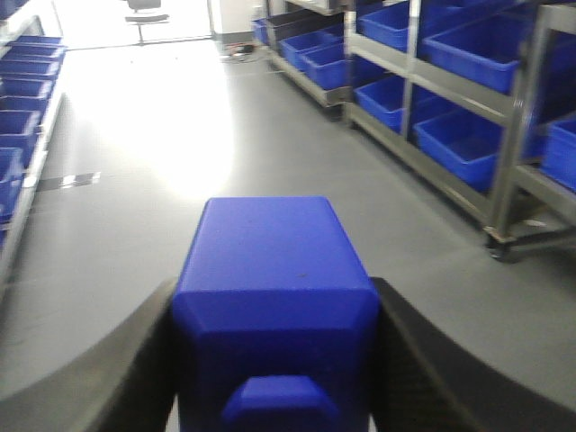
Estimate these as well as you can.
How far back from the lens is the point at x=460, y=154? 2019 mm
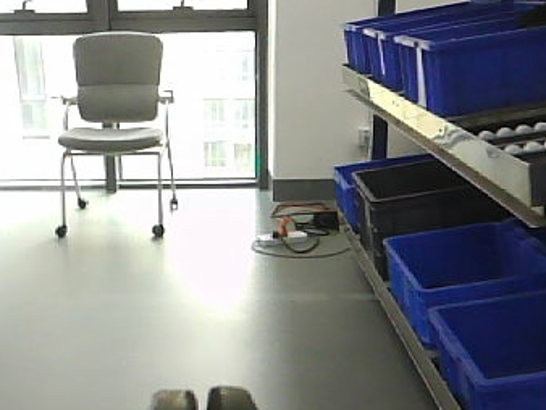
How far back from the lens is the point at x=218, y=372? 2239 mm
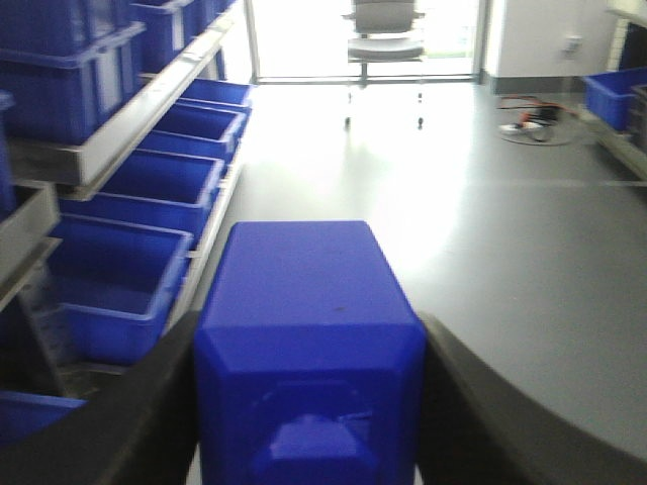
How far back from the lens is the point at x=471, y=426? 78 mm
